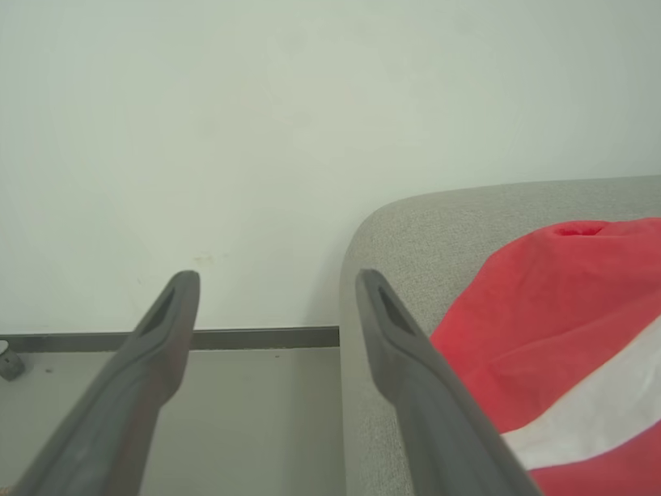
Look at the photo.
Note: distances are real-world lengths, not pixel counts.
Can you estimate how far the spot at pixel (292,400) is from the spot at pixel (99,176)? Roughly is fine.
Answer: 463 mm.
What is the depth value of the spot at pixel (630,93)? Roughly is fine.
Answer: 499 mm.
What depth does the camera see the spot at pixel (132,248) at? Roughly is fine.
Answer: 632 mm.
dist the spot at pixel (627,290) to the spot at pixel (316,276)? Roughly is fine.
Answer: 486 mm.
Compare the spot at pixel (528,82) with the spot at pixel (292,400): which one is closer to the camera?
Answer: The spot at pixel (528,82).
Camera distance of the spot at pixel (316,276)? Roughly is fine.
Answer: 654 mm.
